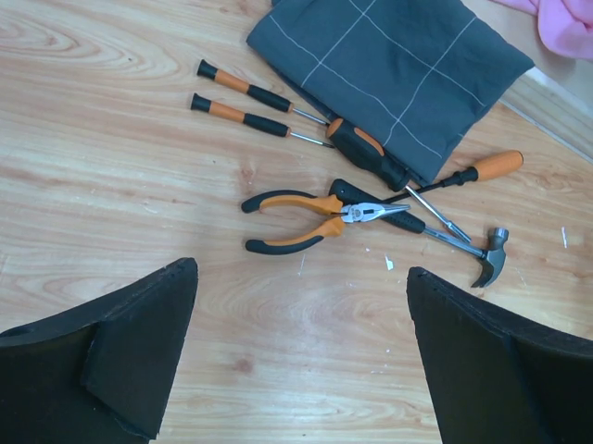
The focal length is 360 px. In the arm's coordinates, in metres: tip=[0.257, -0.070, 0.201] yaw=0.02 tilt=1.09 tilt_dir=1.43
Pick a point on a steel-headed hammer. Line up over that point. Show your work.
Steel-headed hammer: at (490, 256)
Where the gripper would land: (241, 282)
Error right in the picture ≈ 0.266 m
Error up in the picture ≈ 0.036 m
Picture right, in the arm's axes = (cos(yaw), sin(yaw)) = (cos(0.02), sin(0.02)) = (1.000, 0.020)
Picture up, in the arm's axes = (-sin(yaw), cos(yaw)) = (-0.020, 1.000)
Move = error right × picture right + error up × picture up = 0.266 × (1.000, 0.020) + 0.036 × (-0.020, 1.000) = (0.265, 0.041) m
Goal = tip + move = (0.257, -0.070) + (0.265, 0.041) = (0.522, -0.029) m
Length of the move = √(0.265² + 0.041²) = 0.268 m
Lined up before the move (within 0.02 m)? 0.268 ≥ 0.02, so no
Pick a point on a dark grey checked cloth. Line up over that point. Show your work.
Dark grey checked cloth: at (398, 65)
Where the gripper would land: (241, 282)
Error right in the picture ≈ 0.147 m
Error up in the picture ≈ 0.228 m
Picture right, in the arm's axes = (cos(yaw), sin(yaw)) = (cos(0.02), sin(0.02)) = (1.000, 0.020)
Picture up, in the arm's axes = (-sin(yaw), cos(yaw)) = (-0.020, 1.000)
Move = error right × picture right + error up × picture up = 0.147 × (1.000, 0.020) + 0.228 × (-0.020, 1.000) = (0.142, 0.231) m
Goal = tip + move = (0.257, -0.070) + (0.142, 0.231) = (0.399, 0.161) m
Length of the move = √(0.142² + 0.231²) = 0.271 m
Lined up before the move (within 0.02 m)? 0.271 ≥ 0.02, so no
